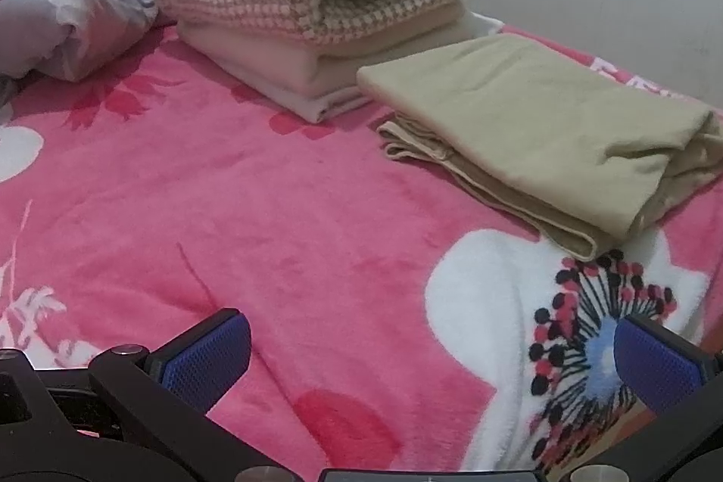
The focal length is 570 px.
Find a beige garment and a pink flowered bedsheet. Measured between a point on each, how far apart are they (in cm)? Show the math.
Beige garment: at (583, 155), depth ≈ 37.3 cm
Pink flowered bedsheet: at (137, 200), depth ≈ 35.7 cm
Offset across the image ≈ 30.9 cm
Depth offset = 37.3 - 35.7 = 1.6 cm
Total distance = √(offset across the image² + depth offset²) = √(30.9² + 1.6²) = 30.9 cm
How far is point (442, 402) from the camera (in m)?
0.27
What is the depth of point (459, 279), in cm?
33.8
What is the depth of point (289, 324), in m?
0.29
